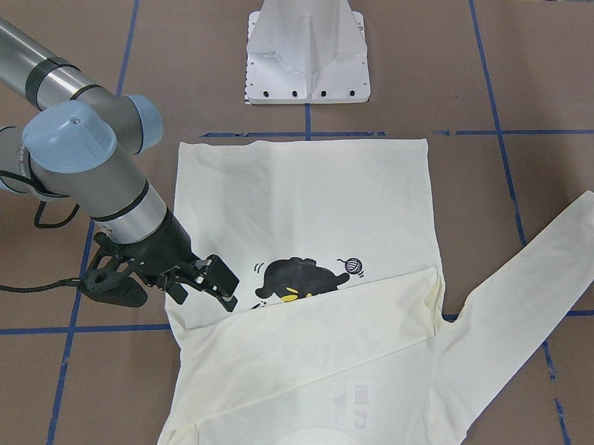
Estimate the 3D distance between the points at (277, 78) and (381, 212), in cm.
38.2
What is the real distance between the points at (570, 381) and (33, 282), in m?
0.931
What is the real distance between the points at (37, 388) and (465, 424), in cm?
67.5
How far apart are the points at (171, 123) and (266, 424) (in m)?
0.630
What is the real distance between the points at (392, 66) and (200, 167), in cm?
48.5
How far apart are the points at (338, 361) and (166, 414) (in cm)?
28.1
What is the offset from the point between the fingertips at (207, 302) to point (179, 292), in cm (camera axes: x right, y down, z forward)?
-4.3, -1.4, 0.7
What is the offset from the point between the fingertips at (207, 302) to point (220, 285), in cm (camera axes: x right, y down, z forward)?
4.1, -3.1, -8.8
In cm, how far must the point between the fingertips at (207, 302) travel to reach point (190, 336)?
12.1
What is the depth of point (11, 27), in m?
0.669
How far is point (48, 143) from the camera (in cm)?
46.4
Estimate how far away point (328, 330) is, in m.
0.824
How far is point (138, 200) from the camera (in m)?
0.541
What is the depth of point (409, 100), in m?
1.056
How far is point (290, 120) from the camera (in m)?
1.015
